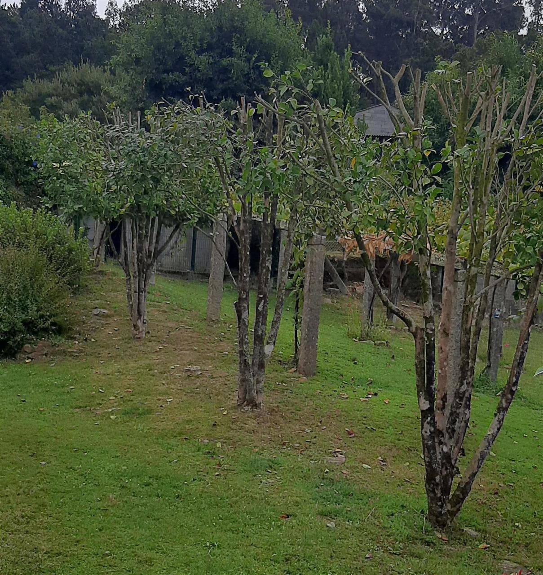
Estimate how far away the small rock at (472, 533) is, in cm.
383.8
